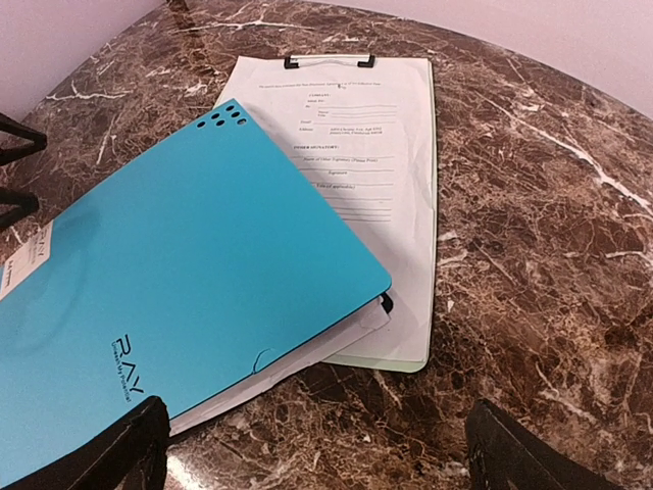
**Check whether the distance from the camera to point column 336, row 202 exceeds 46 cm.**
no

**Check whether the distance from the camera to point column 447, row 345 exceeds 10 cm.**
yes

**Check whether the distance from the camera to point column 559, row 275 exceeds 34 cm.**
no

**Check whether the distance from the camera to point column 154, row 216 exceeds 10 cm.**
yes

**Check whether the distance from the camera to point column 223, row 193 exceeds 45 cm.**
no

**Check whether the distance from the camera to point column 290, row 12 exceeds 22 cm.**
yes

